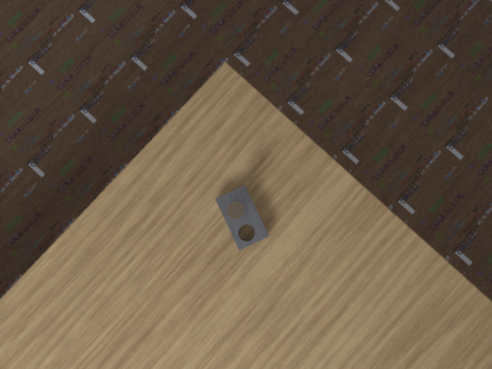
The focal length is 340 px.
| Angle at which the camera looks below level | 86 deg |
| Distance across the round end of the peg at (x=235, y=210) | 0.9 inches |
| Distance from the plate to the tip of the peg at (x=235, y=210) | 1.3 inches |
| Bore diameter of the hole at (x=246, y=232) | 0.9 inches |
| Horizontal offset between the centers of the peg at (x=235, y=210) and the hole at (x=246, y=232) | 1.4 inches |
